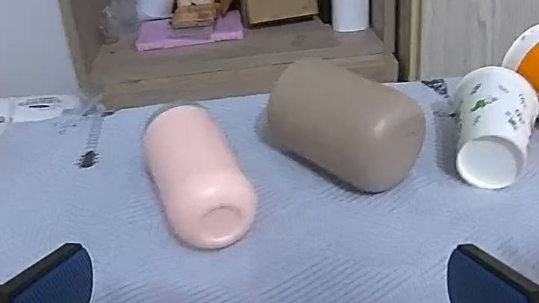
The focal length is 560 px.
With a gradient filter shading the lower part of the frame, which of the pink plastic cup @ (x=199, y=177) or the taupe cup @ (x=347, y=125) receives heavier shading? The pink plastic cup.
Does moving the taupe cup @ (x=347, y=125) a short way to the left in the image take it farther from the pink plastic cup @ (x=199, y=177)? No.
